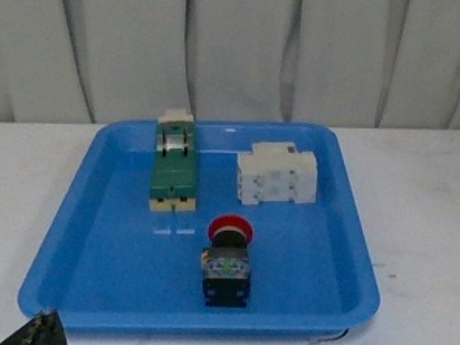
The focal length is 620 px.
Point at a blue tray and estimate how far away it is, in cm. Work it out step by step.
Position in the image: (116, 266)
Opposite edges: (51, 225), (361, 231)
Size in pixels = √((361 − 51)² + (231 − 225)²) = 310 px
Physical size ≈ 26.4 cm
Distance from the camera = focal length × physical size / size in pixels = 620 × 26.4 / 310 = 52.8 cm
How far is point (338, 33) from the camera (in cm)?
69.3
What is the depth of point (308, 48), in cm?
70.3
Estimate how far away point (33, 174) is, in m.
0.663
